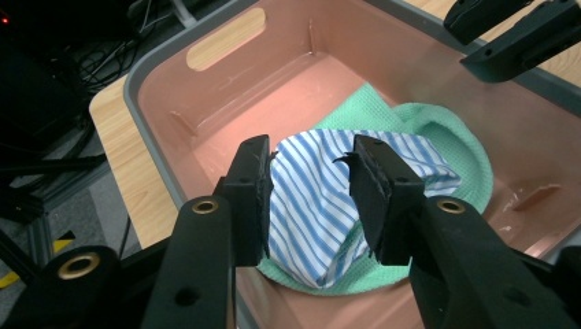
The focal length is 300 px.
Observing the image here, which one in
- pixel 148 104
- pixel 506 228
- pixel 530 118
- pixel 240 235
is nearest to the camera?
pixel 240 235

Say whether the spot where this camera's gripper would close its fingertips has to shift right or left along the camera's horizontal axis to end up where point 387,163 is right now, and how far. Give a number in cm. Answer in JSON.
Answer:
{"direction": "right", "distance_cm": 1.8}

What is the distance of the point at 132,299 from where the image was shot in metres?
0.06

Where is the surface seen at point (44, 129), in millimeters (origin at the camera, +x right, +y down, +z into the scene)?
(-997, -143, 1195)

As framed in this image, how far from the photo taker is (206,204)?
0.07 metres

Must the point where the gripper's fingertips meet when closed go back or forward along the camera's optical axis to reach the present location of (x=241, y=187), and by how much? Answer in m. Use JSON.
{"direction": "back", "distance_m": 0.035}

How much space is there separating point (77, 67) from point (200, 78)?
1.71 meters

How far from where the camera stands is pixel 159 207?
271 millimetres

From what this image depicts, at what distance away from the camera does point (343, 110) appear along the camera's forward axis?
24.6 cm

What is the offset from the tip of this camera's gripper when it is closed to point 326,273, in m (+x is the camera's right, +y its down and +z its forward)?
(0.011, 0.061, 0.060)

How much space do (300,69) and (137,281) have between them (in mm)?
278

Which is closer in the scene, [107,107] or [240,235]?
[240,235]

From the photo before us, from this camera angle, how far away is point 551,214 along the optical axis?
16.3 cm

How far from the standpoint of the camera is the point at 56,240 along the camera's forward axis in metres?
1.10

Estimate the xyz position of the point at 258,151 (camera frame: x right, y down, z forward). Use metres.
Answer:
(-0.010, -0.004, 0.096)

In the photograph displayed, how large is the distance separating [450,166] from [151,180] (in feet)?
0.85

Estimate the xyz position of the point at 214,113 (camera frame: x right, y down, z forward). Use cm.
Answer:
(-7.7, -5.2, 30.1)

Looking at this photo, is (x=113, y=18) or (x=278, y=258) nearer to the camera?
(x=278, y=258)

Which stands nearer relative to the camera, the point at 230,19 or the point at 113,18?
the point at 230,19

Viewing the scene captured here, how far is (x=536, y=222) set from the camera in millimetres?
175

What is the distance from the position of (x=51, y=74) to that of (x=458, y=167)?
5.241 feet

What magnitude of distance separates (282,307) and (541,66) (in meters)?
0.29

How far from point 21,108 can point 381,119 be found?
1.39 m

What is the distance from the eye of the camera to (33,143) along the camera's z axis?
3.859ft

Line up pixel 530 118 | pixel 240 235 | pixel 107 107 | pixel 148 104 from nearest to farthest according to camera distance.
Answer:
1. pixel 240 235
2. pixel 530 118
3. pixel 148 104
4. pixel 107 107

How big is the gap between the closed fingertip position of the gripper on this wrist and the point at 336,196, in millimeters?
93

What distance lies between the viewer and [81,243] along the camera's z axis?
1.07 meters
